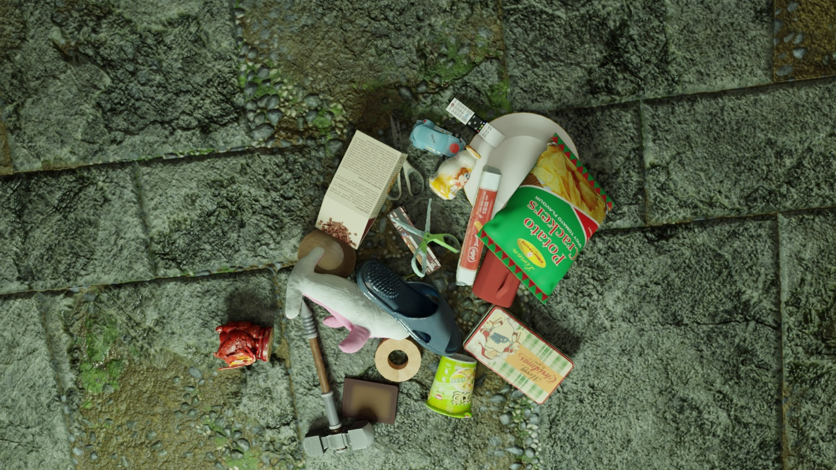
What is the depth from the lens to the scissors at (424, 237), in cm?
114.4
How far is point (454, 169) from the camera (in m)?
1.11
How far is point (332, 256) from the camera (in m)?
1.18
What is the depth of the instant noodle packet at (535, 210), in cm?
110.9
